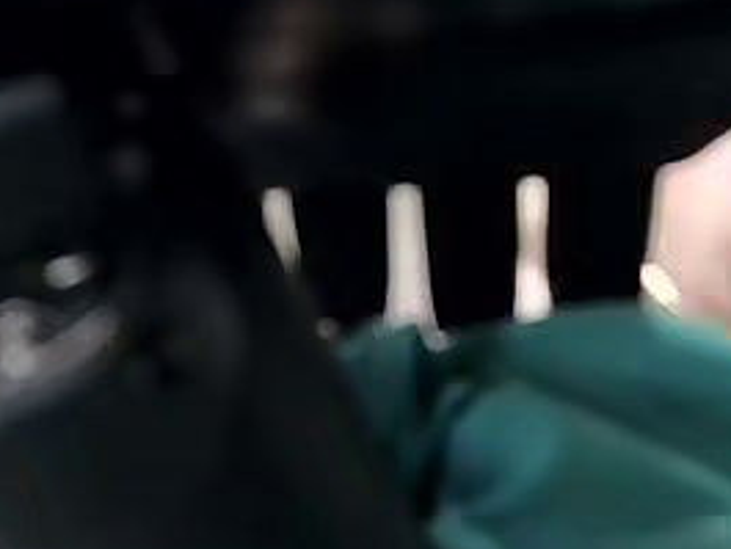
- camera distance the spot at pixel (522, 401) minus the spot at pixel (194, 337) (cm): 2.9
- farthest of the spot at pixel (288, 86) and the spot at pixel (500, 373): spot at pixel (500, 373)
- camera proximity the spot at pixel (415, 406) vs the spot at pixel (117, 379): spot at pixel (117, 379)
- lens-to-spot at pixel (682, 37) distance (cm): 6.3
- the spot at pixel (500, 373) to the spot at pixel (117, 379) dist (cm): 4.7
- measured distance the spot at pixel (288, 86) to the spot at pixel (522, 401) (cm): 4.1
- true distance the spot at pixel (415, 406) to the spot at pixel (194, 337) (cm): 3.6
